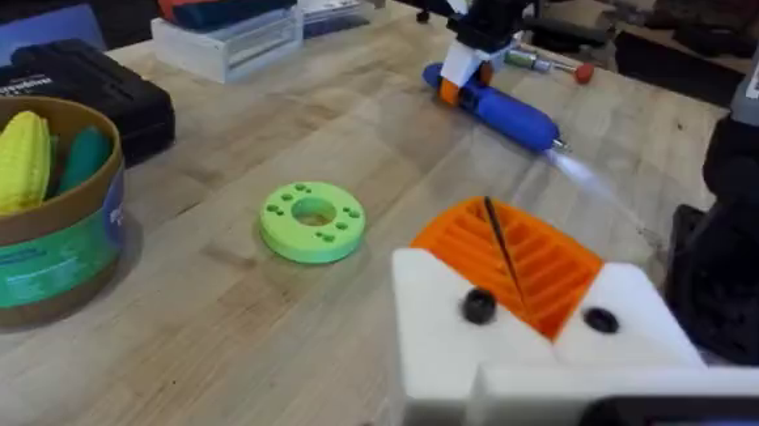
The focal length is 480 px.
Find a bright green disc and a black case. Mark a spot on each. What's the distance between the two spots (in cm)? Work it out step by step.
Bright green disc: at (312, 212), depth: about 42.3 cm
Black case: at (62, 68), depth: about 45.1 cm
Offset in the image plane: about 27.6 cm
Depth offset = 45.1 - 42.3 = 2.8 cm
Straight-line distance = sqrt(offset in the image plane^2 + depth offset^2) = sqrt(27.6^2 + 2.8^2) = 27.7 cm
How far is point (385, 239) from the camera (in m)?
0.42
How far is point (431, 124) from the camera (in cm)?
60.1
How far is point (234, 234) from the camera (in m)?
0.40
